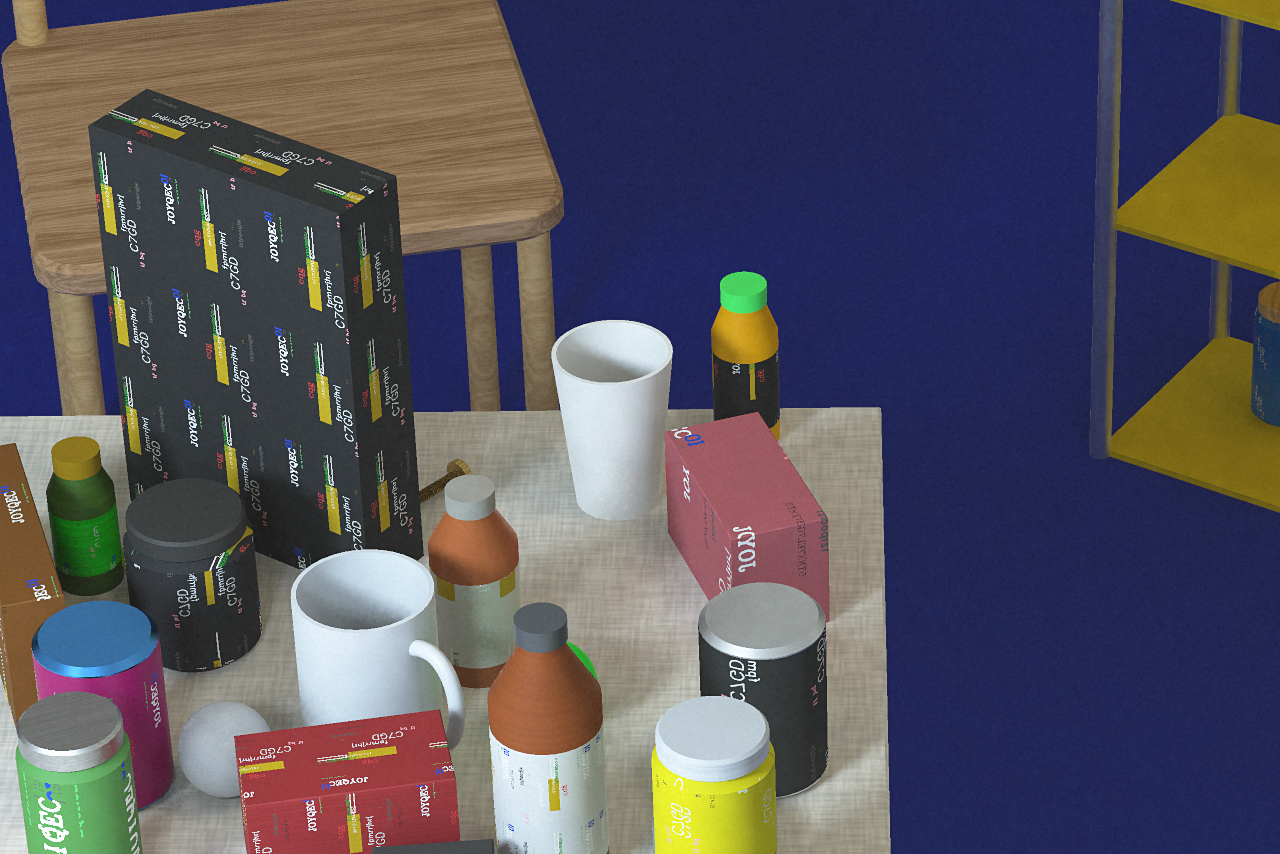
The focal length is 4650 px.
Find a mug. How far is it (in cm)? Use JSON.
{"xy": [371, 641], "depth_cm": 269.3}
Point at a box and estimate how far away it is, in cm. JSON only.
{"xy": [348, 786], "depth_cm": 262.5}
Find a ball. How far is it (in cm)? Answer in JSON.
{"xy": [216, 746], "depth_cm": 271.1}
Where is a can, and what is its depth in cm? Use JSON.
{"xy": [772, 671], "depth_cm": 267.1}
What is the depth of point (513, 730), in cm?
259.5
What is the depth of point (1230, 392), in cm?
437.6
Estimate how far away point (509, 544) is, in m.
2.791
